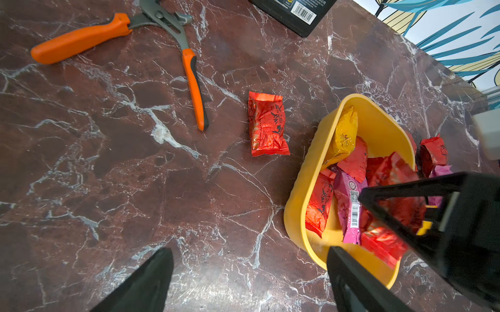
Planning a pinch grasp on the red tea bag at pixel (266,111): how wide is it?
roughly 5.2 cm
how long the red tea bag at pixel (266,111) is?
roughly 9.3 cm
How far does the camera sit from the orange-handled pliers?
roughly 19.5 cm
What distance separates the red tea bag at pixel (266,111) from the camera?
roughly 25.3 cm
